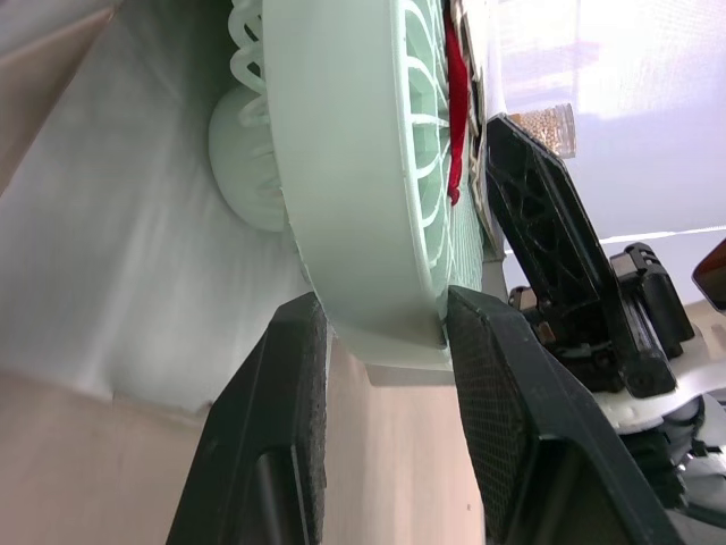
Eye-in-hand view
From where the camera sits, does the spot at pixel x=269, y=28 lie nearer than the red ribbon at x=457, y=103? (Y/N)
Y
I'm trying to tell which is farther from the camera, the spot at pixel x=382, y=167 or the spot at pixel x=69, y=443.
The spot at pixel x=69, y=443
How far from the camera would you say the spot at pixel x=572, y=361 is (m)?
About 0.164 metres
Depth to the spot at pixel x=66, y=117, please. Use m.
About 0.107 metres
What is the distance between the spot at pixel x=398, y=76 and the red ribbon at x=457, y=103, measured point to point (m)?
About 0.062 metres
